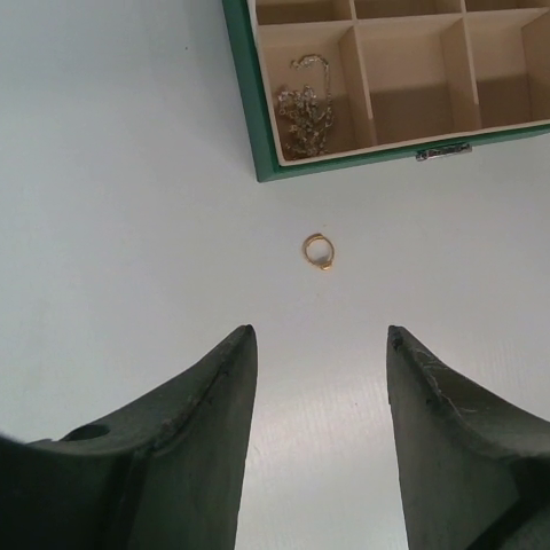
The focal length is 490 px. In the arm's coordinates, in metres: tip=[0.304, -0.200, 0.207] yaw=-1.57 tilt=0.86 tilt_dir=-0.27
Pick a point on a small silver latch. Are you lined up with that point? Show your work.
Small silver latch: pixel (463, 148)
Spot straight below the gripper: (238, 286)
Error right in the picture ≈ 0.136 m
Error up in the picture ≈ 0.089 m
Picture right, in the arm's axes = (cos(yaw), sin(yaw)) = (cos(-1.57), sin(-1.57)) = (0.001, -1.000)
Picture up, in the arm's axes = (-sin(yaw), cos(yaw)) = (1.000, 0.001)
Move = error right × picture right + error up × picture up = 0.136 × (0.001, -1.000) + 0.089 × (1.000, 0.001) = (0.089, -0.136) m
New position = tip + move = (0.304, -0.200) + (0.089, -0.136) = (0.393, -0.336) m
Distance to move = √(0.089² + (-0.136)²) = 0.163 m
Lined up (within 0.02 m)? 0.163 ≥ 0.02, so no
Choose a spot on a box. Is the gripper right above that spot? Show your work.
Box: pixel (460, 73)
Spot straight below the gripper: (238, 286)
Error right in the picture ≈ 0.154 m
Error up in the picture ≈ 0.148 m
Picture right, in the arm's axes = (cos(yaw), sin(yaw)) = (cos(-1.57), sin(-1.57)) = (0.001, -1.000)
Picture up, in the arm's axes = (-sin(yaw), cos(yaw)) = (1.000, 0.001)
Move = error right × picture right + error up × picture up = 0.154 × (0.001, -1.000) + 0.148 × (1.000, 0.001) = (0.148, -0.154) m
New position = tip + move = (0.304, -0.200) + (0.148, -0.154) = (0.452, -0.354) m
Distance to move = √(0.148² + (-0.154)²) = 0.214 m
Lined up (within 0.02 m)? 0.214 ≥ 0.02, so no
